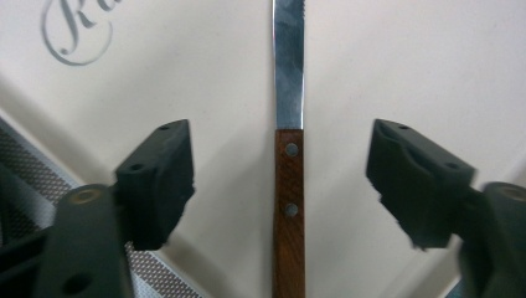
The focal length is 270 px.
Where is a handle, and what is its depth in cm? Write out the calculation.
Location: (289, 222)
Endpoints: (274, 213), (303, 213)
Span in pixels = 303 − 274 = 29 px
Real span ≈ 1.2 cm
Depth = focal length × real span / span in pixels = 270 × 1.2 / 29 = 11.2 cm
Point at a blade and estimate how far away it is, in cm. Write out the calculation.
Location: (289, 21)
Endpoints: (276, 64), (303, 64)
Span in pixels = 303 − 276 = 27 px
Real span ≈ 1.4 cm
Depth = focal length × real span / span in pixels = 270 × 1.4 / 27 = 14.0 cm
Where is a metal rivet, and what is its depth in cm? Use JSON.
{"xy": [290, 149], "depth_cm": 12.0}
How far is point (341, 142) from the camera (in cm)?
13.7
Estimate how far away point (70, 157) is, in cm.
11.7
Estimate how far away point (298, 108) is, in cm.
13.3
